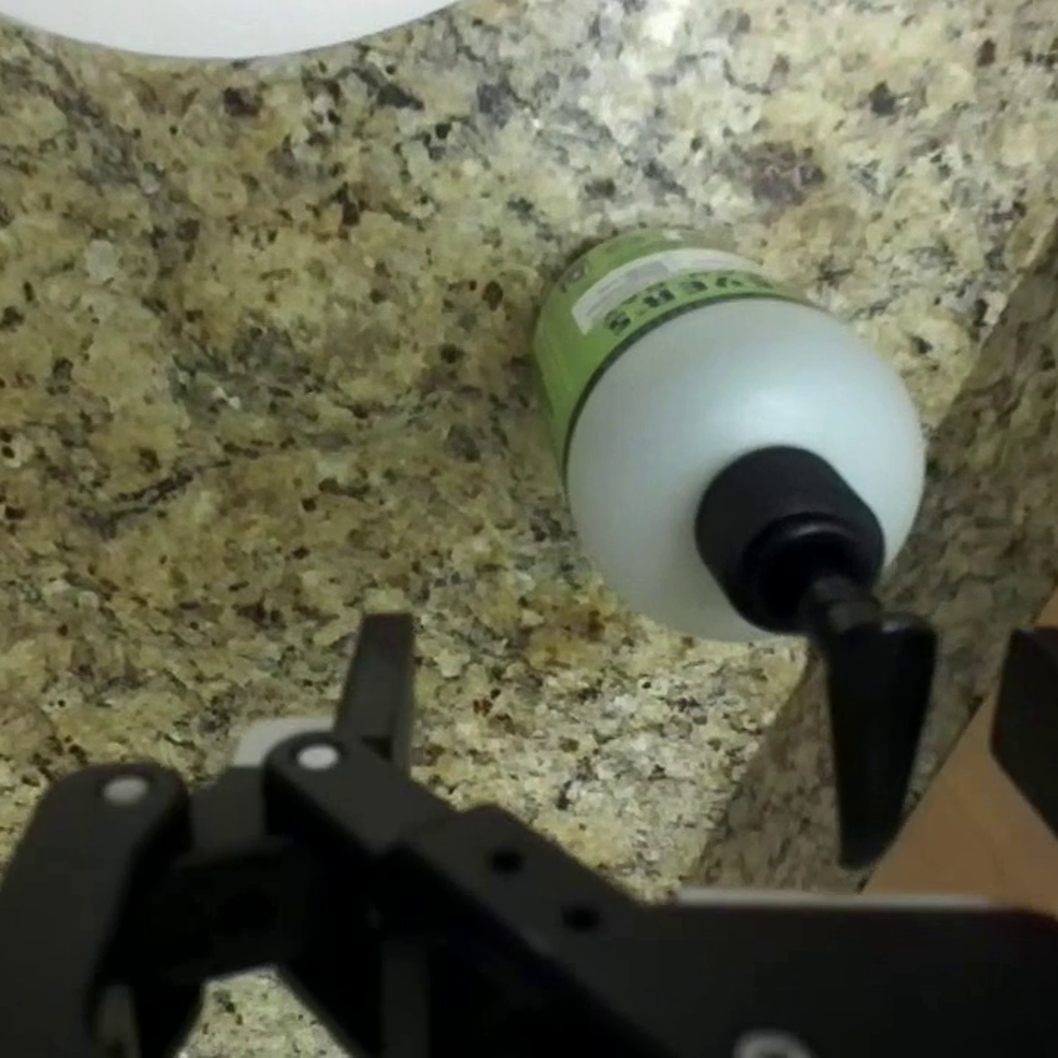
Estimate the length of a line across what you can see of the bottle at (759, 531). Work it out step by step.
Real size ≈ 5.9 cm
Opposite edges: (655, 619), (911, 404)
Size in pixels = √((911 − 655)² + (619 − 404)²) = 334 px
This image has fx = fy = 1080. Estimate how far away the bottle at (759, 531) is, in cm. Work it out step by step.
Distance from the camera = focal length × real size / size in pixels = 1080 × 5.9 / 334 = 19.1 cm
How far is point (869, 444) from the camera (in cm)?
18.4
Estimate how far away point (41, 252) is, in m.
0.286
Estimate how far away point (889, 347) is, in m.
0.306
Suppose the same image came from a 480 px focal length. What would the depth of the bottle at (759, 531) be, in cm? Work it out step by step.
Distance from the camera = focal length × real size / size in pixels = 480 × 5.9 / 334 = 8.5 cm
